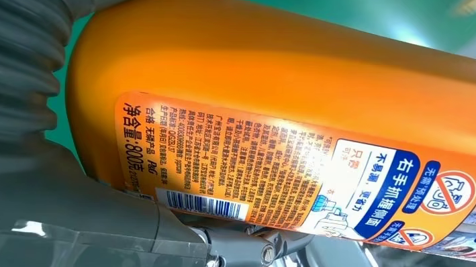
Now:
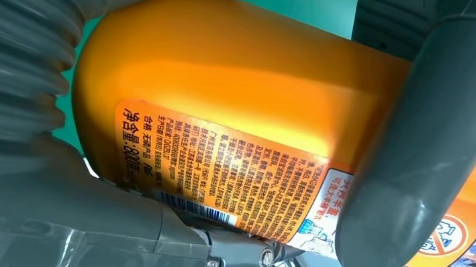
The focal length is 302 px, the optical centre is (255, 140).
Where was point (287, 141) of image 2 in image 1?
moved
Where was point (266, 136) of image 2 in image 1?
moved
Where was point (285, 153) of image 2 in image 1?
moved
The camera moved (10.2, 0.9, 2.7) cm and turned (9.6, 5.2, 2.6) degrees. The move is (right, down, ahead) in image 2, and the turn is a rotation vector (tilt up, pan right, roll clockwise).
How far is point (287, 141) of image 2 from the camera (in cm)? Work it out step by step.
Same point in image 1: it moved, so can't triangulate
Depth ≈ 8.1 cm
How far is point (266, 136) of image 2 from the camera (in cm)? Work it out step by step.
Same point in image 1: it moved, so can't triangulate
Depth ≈ 8.1 cm
